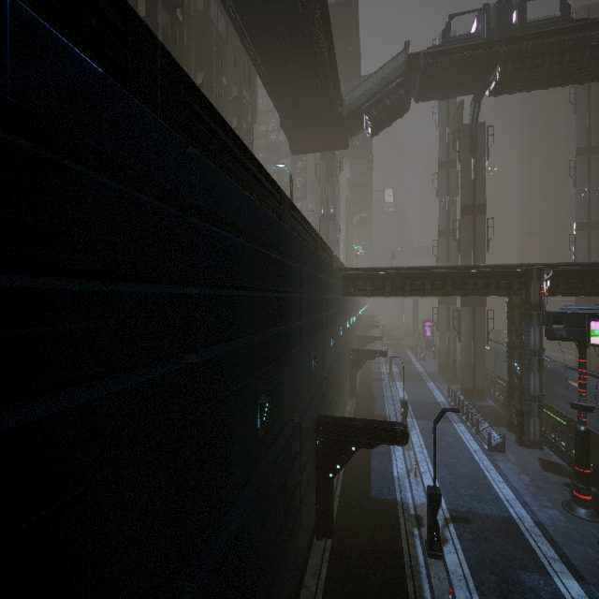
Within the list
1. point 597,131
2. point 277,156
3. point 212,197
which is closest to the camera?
point 212,197

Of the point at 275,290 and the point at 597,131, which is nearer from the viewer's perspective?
the point at 275,290

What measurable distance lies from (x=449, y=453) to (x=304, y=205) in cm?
5462

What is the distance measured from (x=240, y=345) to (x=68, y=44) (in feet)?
13.7

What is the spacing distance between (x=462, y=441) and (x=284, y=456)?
60.3ft

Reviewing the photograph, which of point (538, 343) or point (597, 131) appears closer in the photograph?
point (538, 343)

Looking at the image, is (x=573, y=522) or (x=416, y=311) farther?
(x=416, y=311)

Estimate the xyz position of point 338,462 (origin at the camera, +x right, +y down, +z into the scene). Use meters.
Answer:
(1.59, 6.68, 12.26)

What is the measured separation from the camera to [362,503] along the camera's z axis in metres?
14.5

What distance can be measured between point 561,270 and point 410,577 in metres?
19.0

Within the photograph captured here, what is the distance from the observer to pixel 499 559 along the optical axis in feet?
37.4

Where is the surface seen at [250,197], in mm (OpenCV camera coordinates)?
(-947, -1958, 5773)

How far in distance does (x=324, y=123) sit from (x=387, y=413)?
26.8 m

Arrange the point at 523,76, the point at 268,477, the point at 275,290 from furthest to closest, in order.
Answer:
1. the point at 523,76
2. the point at 275,290
3. the point at 268,477

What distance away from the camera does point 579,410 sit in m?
13.9

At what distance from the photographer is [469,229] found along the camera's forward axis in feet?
96.6

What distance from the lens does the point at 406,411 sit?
71.6 ft

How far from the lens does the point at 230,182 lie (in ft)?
16.3

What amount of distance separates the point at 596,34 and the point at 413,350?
44217 millimetres

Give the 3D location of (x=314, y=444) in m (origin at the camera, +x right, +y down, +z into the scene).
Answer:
(0.59, 5.89, 12.20)

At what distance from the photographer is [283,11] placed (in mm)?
16984

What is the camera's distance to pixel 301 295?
10234mm

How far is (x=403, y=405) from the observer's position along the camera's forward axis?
21891mm
